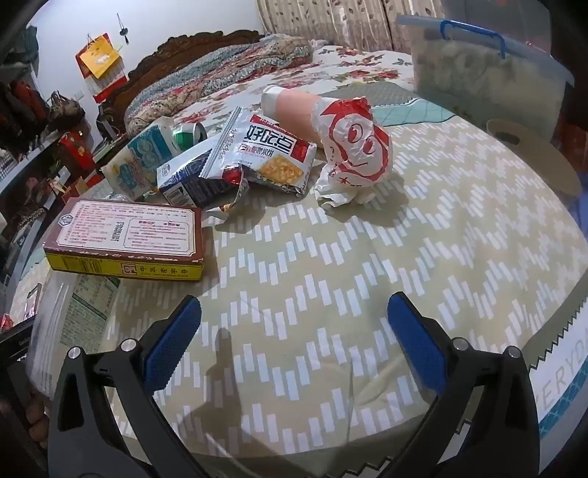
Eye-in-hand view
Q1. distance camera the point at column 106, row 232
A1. The photo places the point at column 106, row 232 at a depth of 12.0 centimetres.

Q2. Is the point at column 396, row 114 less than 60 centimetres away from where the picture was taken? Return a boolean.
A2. True

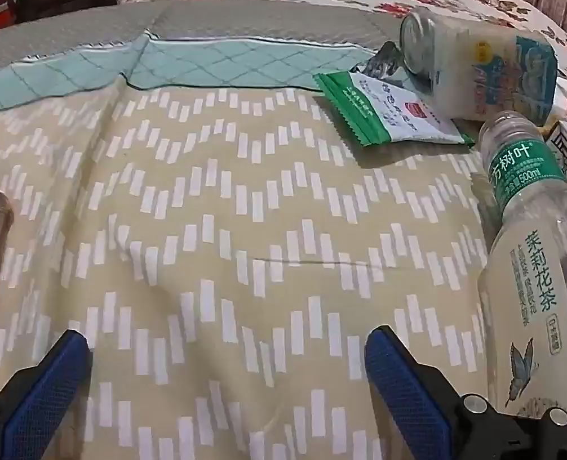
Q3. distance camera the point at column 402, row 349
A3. The photo places the point at column 402, row 349 at a depth of 9.8 centimetres.

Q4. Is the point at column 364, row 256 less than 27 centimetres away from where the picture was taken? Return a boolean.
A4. True

